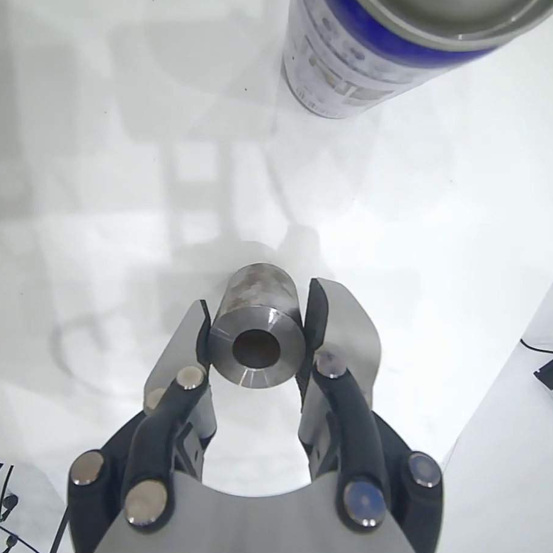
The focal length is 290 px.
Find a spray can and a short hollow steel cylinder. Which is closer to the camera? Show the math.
Spray can: pixel (375, 43), depth ≈ 4.7 cm
Short hollow steel cylinder: pixel (256, 327), depth ≈ 10.3 cm
Depths: 4.7 < 10.3
Closer: spray can
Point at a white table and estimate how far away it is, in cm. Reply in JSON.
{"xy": [72, 121], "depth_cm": 12.3}
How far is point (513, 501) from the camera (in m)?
1.126
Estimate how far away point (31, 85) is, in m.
0.116
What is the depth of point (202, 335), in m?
0.107
